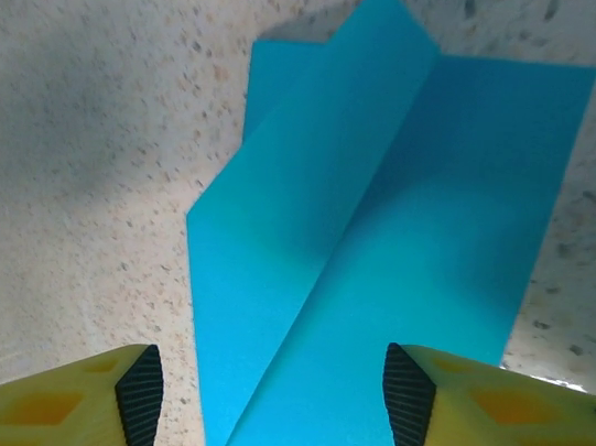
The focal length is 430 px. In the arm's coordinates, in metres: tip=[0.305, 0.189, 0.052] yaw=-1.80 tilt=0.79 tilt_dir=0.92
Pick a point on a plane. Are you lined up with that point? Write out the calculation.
Plane: at (376, 235)
Going straight down, the gripper lands at: (375, 306)
Offset right in the picture ≈ 0.001 m
Offset up in the picture ≈ 0.022 m
Picture right, in the arm's axes = (cos(yaw), sin(yaw)) = (cos(-1.80), sin(-1.80)) = (-0.227, -0.974)
Picture up, in the arm's axes = (-sin(yaw), cos(yaw)) = (0.974, -0.227)
Move = offset right × picture right + offset up × picture up = 0.001 × (-0.227, -0.974) + 0.022 × (0.974, -0.227) = (0.021, -0.006) m
Target = tip + move = (0.305, 0.189) + (0.021, -0.006) = (0.326, 0.183) m
Distance to move = √(0.021² + (-0.006)²) = 0.022 m
Lined up (within 0.02 m)? 0.022 ≥ 0.02, so no
